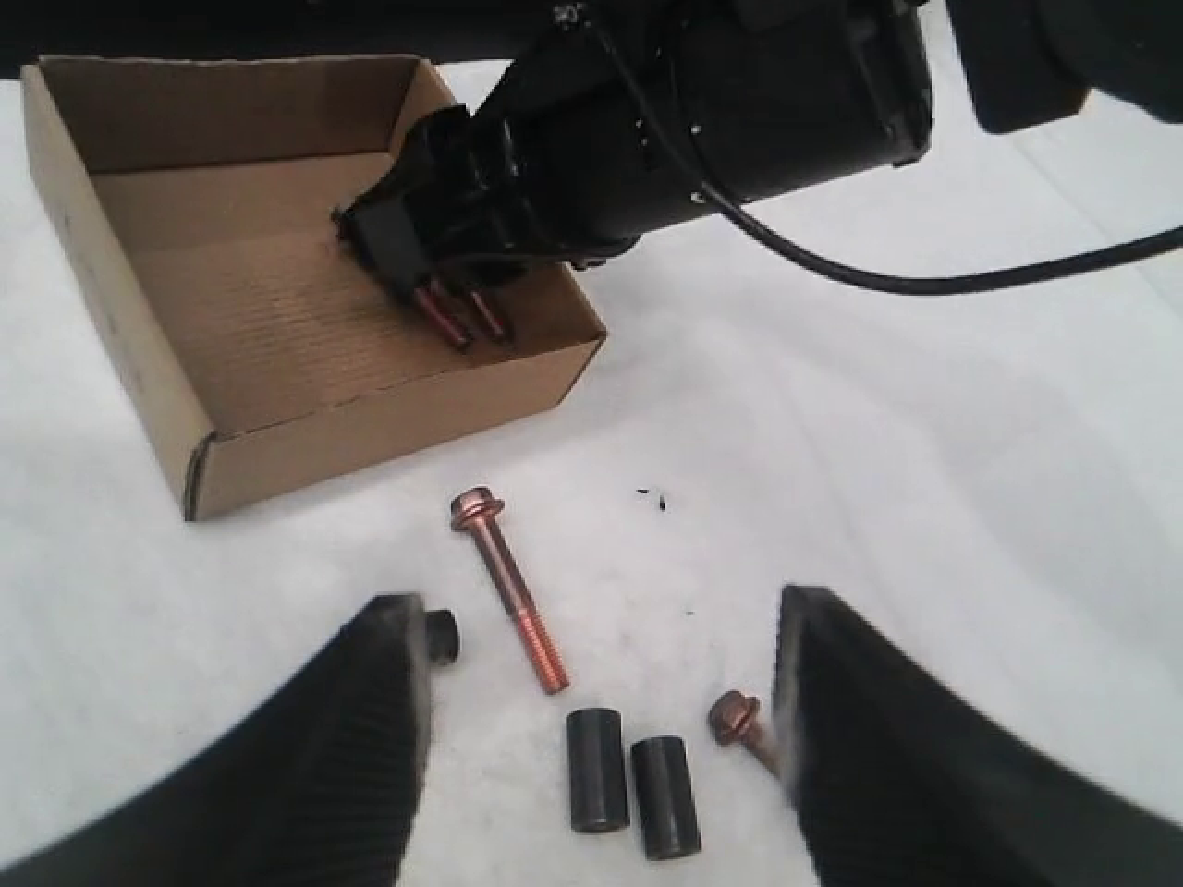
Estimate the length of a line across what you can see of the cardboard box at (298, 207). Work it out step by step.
Real size ≈ 15.3 cm
Endpoints: (238, 63), (402, 453)
Size in pixels = sqrt((402 - 238)^2 + (453 - 63)^2) = 423 px
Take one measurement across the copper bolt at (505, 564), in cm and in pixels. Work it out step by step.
Real size ≈ 6.7 cm
Endpoints: (465, 493), (564, 669)
Size in pixels = sqrt((564 - 465)^2 + (669 - 493)^2) = 202 px
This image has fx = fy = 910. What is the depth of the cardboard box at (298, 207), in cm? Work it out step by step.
Depth = focal length * real size / size in pixels = 910 * 15.3 / 423 = 32.9 cm
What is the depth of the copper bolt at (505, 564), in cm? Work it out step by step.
Depth = focal length * real size / size in pixels = 910 * 6.7 / 202 = 30.2 cm
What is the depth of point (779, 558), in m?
0.367
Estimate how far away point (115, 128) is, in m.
0.324
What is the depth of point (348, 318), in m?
0.348
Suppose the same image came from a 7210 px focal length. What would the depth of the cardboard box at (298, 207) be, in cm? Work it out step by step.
Depth = focal length * real size / size in pixels = 7210 * 15.3 / 423 = 260.8 cm
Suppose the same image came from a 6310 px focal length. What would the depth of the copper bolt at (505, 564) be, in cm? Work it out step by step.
Depth = focal length * real size / size in pixels = 6310 * 6.7 / 202 = 209.3 cm
